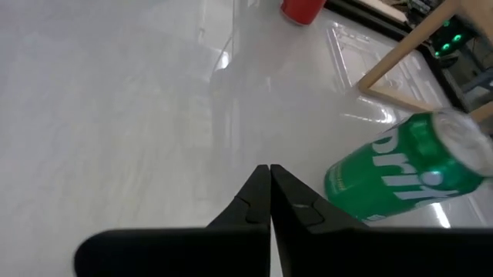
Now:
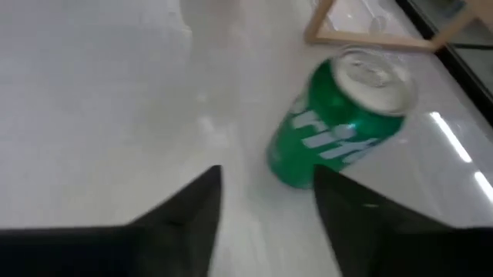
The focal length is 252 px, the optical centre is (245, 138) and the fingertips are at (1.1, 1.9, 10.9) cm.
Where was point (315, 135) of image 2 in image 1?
[399, 175]
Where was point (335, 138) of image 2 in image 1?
[420, 182]
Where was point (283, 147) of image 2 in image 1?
[351, 179]
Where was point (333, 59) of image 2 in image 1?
[431, 117]
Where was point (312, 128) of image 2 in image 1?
[397, 169]
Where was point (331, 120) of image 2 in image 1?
[420, 166]
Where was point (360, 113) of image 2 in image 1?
[450, 166]
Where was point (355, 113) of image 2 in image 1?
[446, 165]
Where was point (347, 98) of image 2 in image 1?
[444, 151]
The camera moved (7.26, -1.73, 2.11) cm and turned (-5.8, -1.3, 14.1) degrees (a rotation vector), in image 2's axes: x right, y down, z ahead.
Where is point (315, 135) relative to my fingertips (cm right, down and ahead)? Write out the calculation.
In image 1: (399, 175)
Lens distortion: small
Corrected for the turn = (399, 175) rotated by (5.8, 1.3, -14.1) degrees = (408, 110)
Parallax in x = 408 - 315 = 93 px
Pixels from centre = 408 - 245 = 163 px
Depth = (focal length × move right - pixels from centre × move ahead) / parallax = (252 × 7.26 - 163 × 2.11) / 93 = (1829.52 - 343.93) / 93 = 1485.59 / 93 = 16.0 cm
Right of the camera = (x - centre x) × depth / focal length = (315 - 245) × 16.0 / 252 = 4.4 cm
Down from the camera = (y - centre y) × depth / focal length = (135 - 138) × 16.0 / 252 = -0.2 cm
Offset = (right, down, depth) - fingertips = (4.4, -0.2, 16.0) - (1.1, 1.9, 10.9) = (3.3, -2.1, 5.1) cm
Would the fingertips close on that exact spot? no
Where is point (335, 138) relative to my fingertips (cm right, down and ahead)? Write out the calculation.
In image 1: (420, 182)
Lens distortion: small
Corrected for the turn = (420, 182) rotated by (5.8, 1.3, -14.1) degrees = (430, 112)
Parallax in x = 430 - 335 = 95 px
Pixels from centre = 430 - 245 = 185 px
Depth = (focal length × move right - pixels from centre × move ahead) / parallax = (252 × 7.26 - 185 × 2.11) / 95 = (1829.52 - 390.35) / 95 = 1439.17 / 95 = 15.1 cm
Right of the camera = (x - centre x) × depth / focal length = (335 - 245) × 15.1 / 252 = 5.4 cm
Down from the camera = (y - centre y) × depth / focal length = (138 - 138) × 15.1 / 252 = 0.0 cm
Offset = (right, down, depth) - fingertips = (5.4, 0.0, 15.1) - (1.1, 1.9, 10.9) = (4.3, -1.9, 4.2) cm
Would the fingertips close on that exact spot? no
